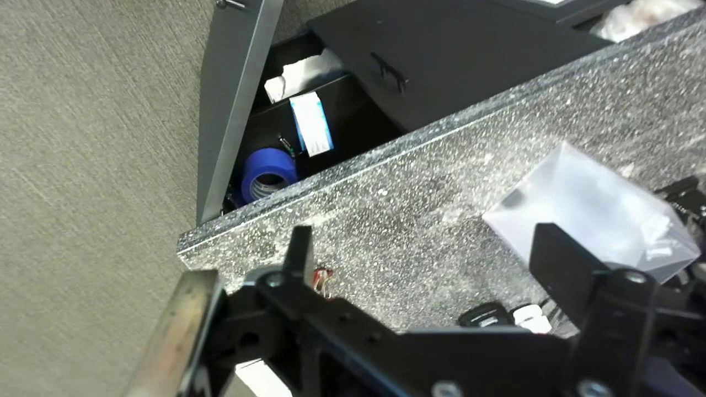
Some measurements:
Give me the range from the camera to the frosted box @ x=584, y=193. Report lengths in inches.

21.7 inches.

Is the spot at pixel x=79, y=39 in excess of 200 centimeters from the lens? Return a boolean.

False

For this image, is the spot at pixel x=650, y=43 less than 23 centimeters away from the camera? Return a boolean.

False

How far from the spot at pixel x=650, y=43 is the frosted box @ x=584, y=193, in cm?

19.9 centimeters.

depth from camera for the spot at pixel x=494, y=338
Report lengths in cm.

9.9 centimeters.

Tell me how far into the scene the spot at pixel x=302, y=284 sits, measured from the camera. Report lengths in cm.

11.5 centimeters.

